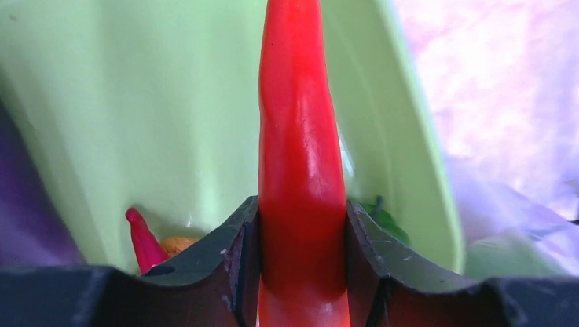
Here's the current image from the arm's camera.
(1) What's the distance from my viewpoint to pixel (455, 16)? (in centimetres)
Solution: 30.8 centimetres.
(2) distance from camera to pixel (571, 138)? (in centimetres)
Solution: The camera is 39.2 centimetres from pixel (571, 138).
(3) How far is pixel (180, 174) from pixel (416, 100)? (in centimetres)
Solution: approx 16.7 centimetres
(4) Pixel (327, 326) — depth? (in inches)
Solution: 4.5 inches, roughly.
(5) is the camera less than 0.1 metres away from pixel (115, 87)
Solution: No
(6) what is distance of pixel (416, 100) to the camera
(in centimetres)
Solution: Pixel (416, 100) sits about 21.0 centimetres away.
